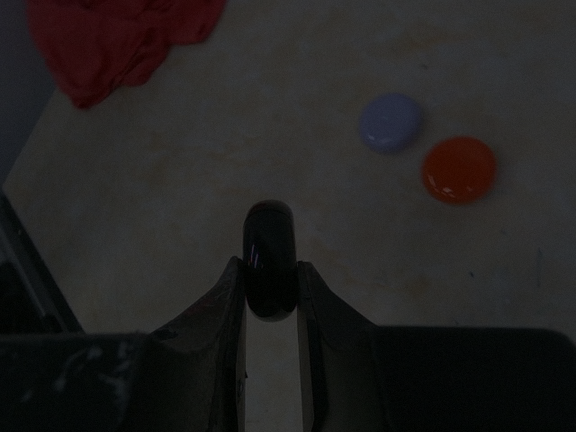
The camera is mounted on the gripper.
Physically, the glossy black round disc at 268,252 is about 4.4 centimeters in length.
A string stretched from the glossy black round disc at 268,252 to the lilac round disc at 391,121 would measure 19.0 centimeters.
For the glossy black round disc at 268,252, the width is 1.9 centimeters.
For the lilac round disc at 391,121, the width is 4.9 centimeters.
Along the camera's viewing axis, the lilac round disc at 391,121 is 27.1 centimeters out.
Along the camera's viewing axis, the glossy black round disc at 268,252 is 12.6 centimeters out.
